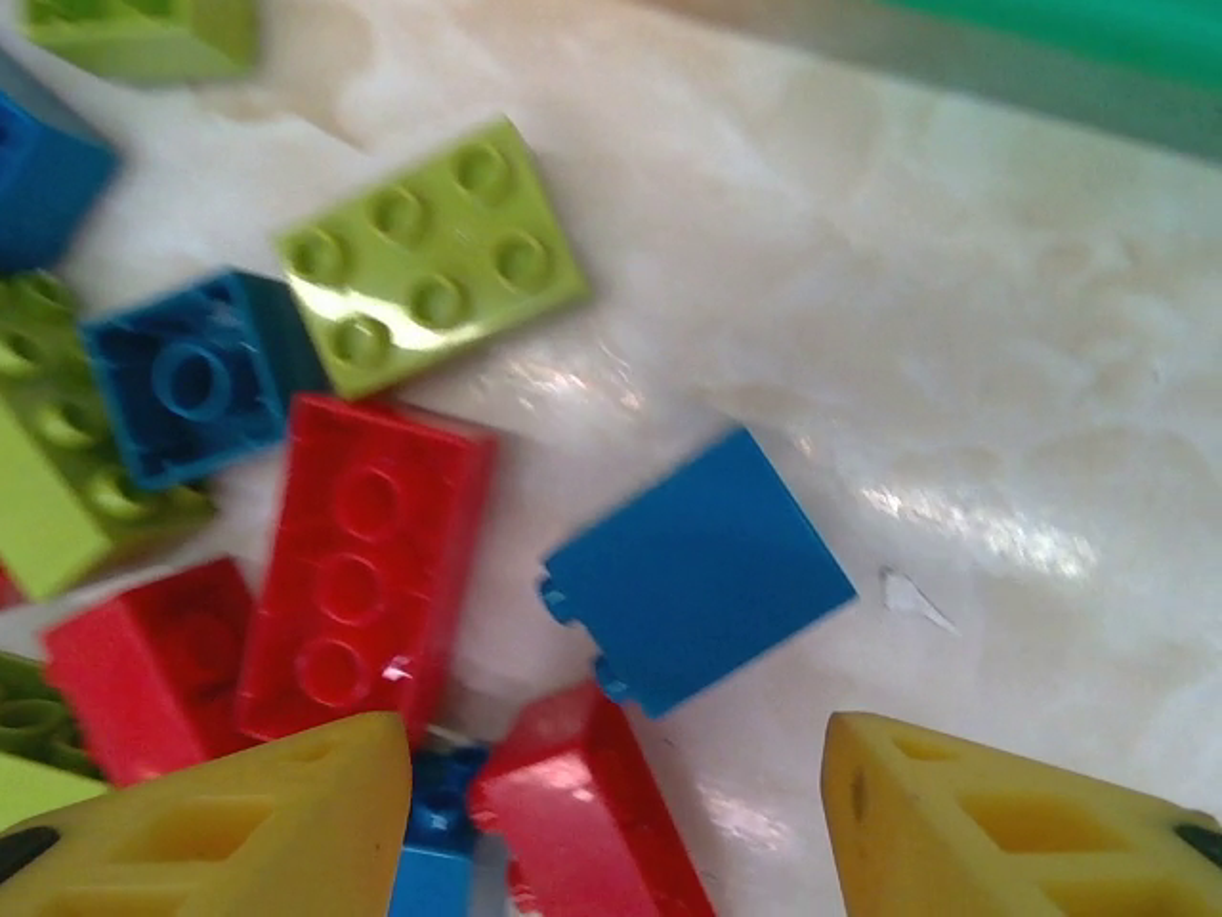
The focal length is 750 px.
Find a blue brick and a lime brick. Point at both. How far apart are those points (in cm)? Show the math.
Blue brick: pixel (707, 572), depth ≈ 11.5 cm
Lime brick: pixel (447, 256), depth ≈ 12.8 cm
Offset in the image plane ≈ 6.7 cm
Depth offset = 12.8 − 11.5 = 1.3 cm
Straight-line distance = √(offset in the image plane² + depth offset²) = √(6.7² + 1.3²) = 6.8 cm
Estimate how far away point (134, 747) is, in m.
0.132
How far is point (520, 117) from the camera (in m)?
0.144
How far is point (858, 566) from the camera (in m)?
0.144
